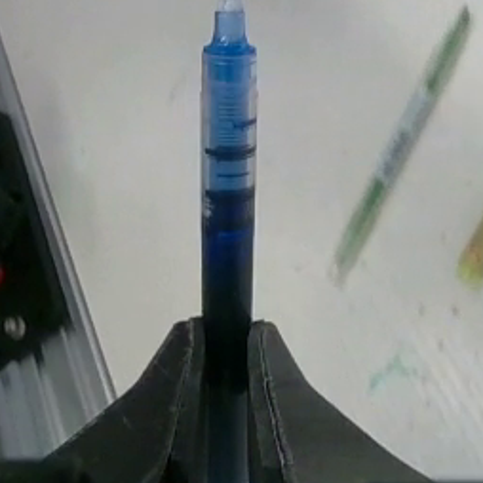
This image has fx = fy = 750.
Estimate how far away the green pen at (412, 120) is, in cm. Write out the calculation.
Real size ≈ 14.5 cm
Edge pixels: (334, 278), (468, 10)
Apparent size = sqrt((468 - 334)^2 + (278 - 10)^2) = 300 px
Distance = focal length * real size / apparent size = 750 * 14.5 / 300 = 36.2 cm
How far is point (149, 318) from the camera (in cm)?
42.8
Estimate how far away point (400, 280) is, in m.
0.342
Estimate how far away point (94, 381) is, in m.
0.437
